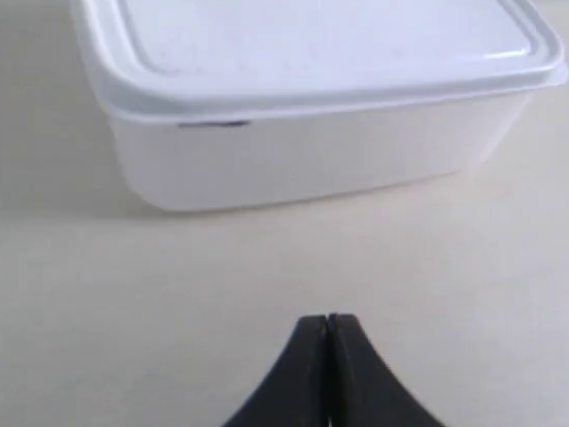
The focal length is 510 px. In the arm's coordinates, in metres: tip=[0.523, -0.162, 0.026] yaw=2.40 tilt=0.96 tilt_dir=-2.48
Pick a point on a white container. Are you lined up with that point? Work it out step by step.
White container: pixel (361, 90)
Going straight down, the gripper lands at: (286, 407)
Gap right in the picture ≈ 0.010 m
Gap up in the picture ≈ 0.087 m
Picture right, in the arm's axes = (cos(yaw), sin(yaw)) = (cos(2.40), sin(2.40)) = (-0.737, 0.675)
Picture up, in the arm's axes = (-sin(yaw), cos(yaw)) = (-0.675, -0.737)
Move = gap right × picture right + gap up × picture up = 0.010 × (-0.737, 0.675) + 0.087 × (-0.675, -0.737) = (-0.066, -0.057) m
New position = tip + move = (0.523, -0.162) + (-0.066, -0.057) = (0.457, -0.219) m
Distance to move = √((-0.066)² + (-0.057)²) = 0.087 m
Lined up (within 0.02 m)? 0.087 ≥ 0.02, so no
